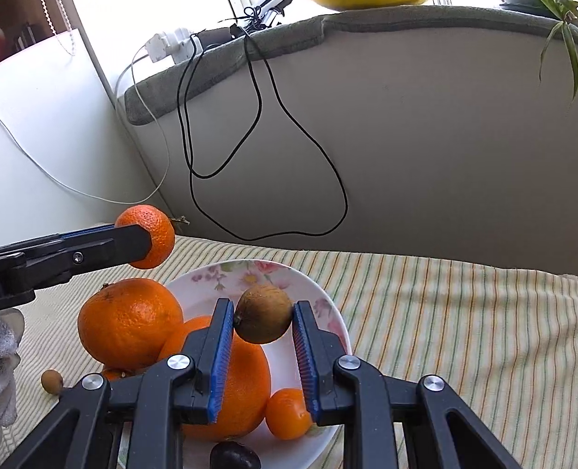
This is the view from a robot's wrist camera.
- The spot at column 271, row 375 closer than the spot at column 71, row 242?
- Nope.
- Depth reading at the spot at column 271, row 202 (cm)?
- The depth is 48.6 cm.
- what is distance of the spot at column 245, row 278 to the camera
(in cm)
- That's 21.2 cm.
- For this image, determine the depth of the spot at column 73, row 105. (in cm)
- Close to 38.9 cm.
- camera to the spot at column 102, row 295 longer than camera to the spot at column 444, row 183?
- Nope.
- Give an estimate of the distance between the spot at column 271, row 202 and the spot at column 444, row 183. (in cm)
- That's roughly 28.4 cm.
